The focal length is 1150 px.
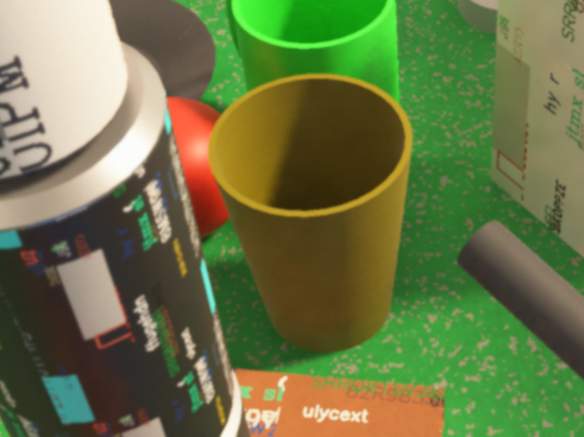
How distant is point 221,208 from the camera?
589mm

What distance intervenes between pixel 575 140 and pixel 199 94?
23.2cm

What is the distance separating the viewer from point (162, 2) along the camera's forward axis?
0.738 metres

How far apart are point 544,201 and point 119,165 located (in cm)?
38.5

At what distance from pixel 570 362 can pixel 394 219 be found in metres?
0.130

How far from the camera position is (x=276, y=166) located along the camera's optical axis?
555 mm

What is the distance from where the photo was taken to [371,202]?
47.7 centimetres

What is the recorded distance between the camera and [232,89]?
2.306 ft

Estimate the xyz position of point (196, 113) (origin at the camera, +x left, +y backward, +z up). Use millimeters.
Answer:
(48, -589, 53)

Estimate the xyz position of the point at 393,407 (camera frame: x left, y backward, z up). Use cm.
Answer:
(-4.6, -52.4, -8.7)

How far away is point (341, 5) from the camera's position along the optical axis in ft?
2.042

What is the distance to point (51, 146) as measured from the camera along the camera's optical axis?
0.236 metres

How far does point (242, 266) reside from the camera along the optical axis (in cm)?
60.6

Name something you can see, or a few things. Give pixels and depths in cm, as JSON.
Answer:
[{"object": "can", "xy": [82, 301], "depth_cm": 26.1}, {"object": "cup", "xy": [308, 169], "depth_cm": 56.3}]

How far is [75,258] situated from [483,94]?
18.26 inches
